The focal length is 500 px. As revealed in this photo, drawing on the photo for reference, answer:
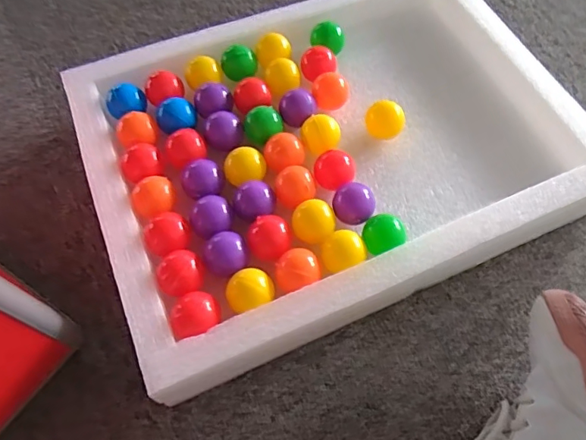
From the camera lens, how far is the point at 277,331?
0.371 metres

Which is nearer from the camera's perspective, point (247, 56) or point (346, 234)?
point (346, 234)

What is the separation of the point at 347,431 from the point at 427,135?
0.909ft

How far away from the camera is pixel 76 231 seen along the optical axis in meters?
0.494

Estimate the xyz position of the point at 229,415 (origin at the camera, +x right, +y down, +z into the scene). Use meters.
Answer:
(-0.049, 0.154, 0.407)

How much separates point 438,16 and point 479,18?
44 millimetres

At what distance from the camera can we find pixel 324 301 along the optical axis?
1.245ft

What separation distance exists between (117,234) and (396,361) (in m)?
0.251

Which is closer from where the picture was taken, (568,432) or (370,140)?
(568,432)

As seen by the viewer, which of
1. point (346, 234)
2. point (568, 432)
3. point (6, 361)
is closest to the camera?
point (568, 432)

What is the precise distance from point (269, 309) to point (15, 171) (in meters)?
0.321

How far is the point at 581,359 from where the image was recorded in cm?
31.2

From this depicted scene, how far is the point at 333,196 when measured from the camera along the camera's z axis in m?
0.432

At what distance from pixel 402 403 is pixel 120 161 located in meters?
0.316

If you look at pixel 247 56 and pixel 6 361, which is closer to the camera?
pixel 247 56

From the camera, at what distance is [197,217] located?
1.391 feet

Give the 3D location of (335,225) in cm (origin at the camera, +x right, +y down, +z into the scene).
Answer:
(3.7, 0.4, 41.6)

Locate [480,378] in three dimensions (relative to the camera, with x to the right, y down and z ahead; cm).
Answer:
(15.6, 13.1, 40.5)

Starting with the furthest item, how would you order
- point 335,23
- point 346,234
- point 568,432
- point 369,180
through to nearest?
1. point 335,23
2. point 369,180
3. point 346,234
4. point 568,432

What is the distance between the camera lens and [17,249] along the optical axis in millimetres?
479

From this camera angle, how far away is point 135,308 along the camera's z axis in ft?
1.264

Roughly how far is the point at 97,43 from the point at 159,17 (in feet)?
0.263

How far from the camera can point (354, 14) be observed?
535mm
